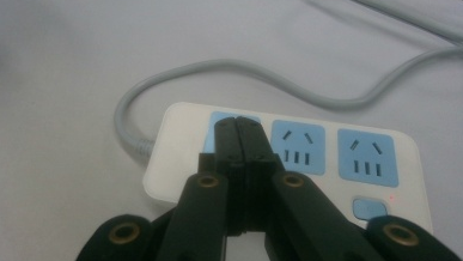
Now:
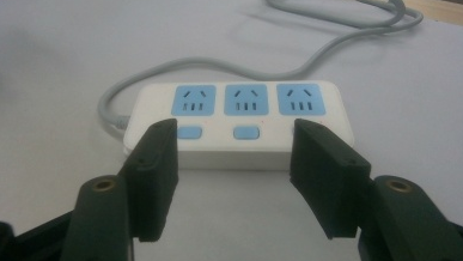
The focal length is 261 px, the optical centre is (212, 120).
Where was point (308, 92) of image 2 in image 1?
[377, 148]
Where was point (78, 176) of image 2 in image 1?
[90, 204]
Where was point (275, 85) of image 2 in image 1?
[336, 130]
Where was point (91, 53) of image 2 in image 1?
[109, 32]
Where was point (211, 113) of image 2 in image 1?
hidden
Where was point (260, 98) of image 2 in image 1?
[315, 148]
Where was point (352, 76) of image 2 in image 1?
[429, 112]
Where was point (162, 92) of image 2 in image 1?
[192, 118]
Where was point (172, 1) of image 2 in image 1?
out of view
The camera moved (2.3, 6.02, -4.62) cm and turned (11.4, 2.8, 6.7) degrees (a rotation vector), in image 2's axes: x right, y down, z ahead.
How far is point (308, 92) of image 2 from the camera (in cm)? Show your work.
Match in image 1: (377, 148)
Lens distortion: small
With the camera's turn undone = (377, 148) rotated by (-11.4, -2.8, -6.7) degrees = (370, 181)
Parallax in y = 181 − 92 = 89 px
Pixels from centre = 181 − 120 = 61 px
Depth = (focal length × move down − pixels from centre × move ahead) ÷ parallax = (261 × 6.02 − 61 × (-4.62)) ÷ 89 = (1571.22 − (-281.82)) ÷ 89 = 1853.04 ÷ 89 = 20.8 cm
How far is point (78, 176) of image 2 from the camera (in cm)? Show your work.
Match in image 1: (90, 204)
Lens distortion: small
With the camera's turn undone = (90, 204) rotated by (-11.4, -2.8, -6.7) degrees = (76, 286)
Parallax in y = 286 − 176 = 110 px
Pixels from centre = 286 − 120 = 166 px
Depth = (focal length × move down − pixels from centre × move ahead) ÷ parallax = (261 × 6.02 − 166 × (-4.62)) ÷ 110 = (1571.22 − (-766.92)) ÷ 110 = 2338.14 ÷ 110 = 21.3 cm
